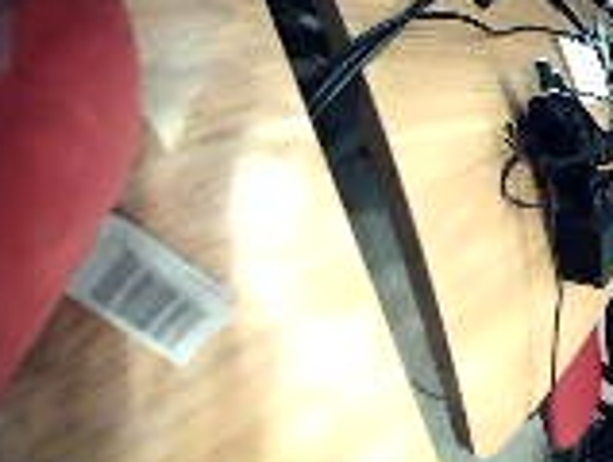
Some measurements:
[request] 5.9 cm — is the spot at pixel [198, 325] closer than that to the camera? Yes or no?
[reply] no
[request] Tell me how far into the scene the spot at pixel [240, 375] sits, measured from the camera.
[reply] 9.2 cm
[request] What depth does the camera see the spot at pixel [256, 290] at?
[reply] 9.7 cm
[request] camera to the spot at pixel [217, 148] distance pls
[reply] 9.7 cm
[request] Not the pixel distance, the real one: how far is the spot at pixel [298, 263] from the spot at pixel [198, 325]?
[reply] 3.9 cm
